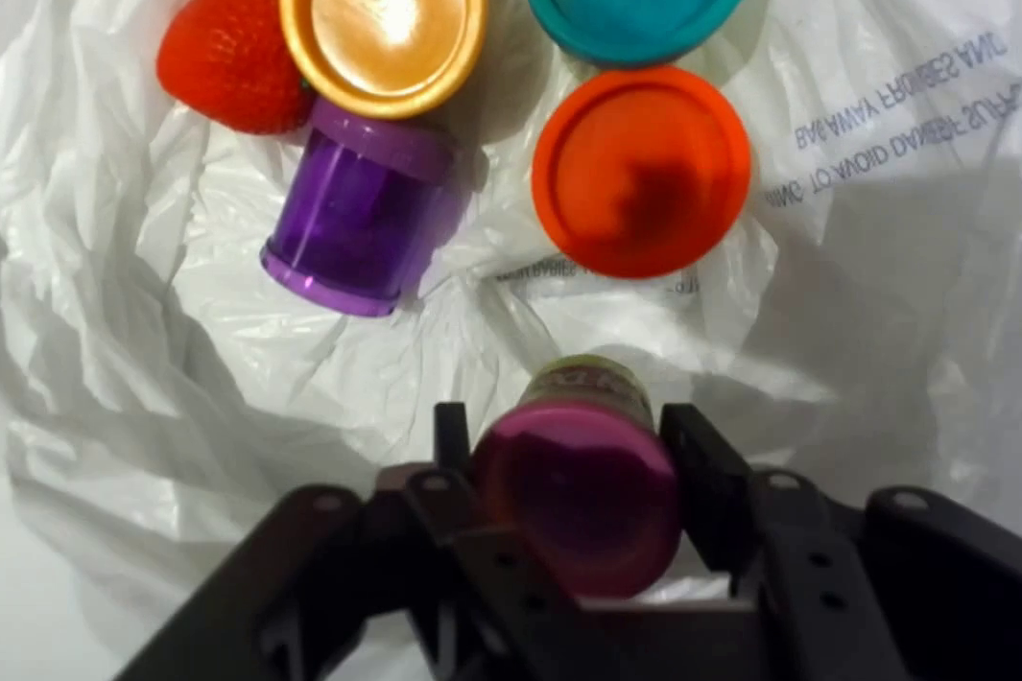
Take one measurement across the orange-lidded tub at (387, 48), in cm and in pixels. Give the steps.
True size ≈ 4.6 cm
Edges: (294, 59), (476, 59)
Apparent size = 476 - 294 = 182 px
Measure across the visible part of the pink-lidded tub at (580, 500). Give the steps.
True size ≈ 4.5 cm
Edges: (517, 406), (676, 554)
Apparent size = sqrt((676 - 517)^2 + (554 - 406)^2) = 217 px
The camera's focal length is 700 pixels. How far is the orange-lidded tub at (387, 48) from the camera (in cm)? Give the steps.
Distance = focal length * true size / apparent size = 700 * 4.6 / 182 = 17.7 cm
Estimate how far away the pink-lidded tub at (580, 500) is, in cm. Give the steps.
Distance = focal length * true size / apparent size = 700 * 4.5 / 217 = 14.5 cm
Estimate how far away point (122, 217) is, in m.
0.241
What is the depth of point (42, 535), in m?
0.190
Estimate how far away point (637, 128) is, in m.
0.173
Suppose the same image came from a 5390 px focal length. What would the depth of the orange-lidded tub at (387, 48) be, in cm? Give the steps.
Distance = focal length * true size / apparent size = 5390 * 4.6 / 182 = 136.2 cm
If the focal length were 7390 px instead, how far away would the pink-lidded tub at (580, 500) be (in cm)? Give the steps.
Distance = focal length * true size / apparent size = 7390 * 4.5 / 217 = 153.2 cm
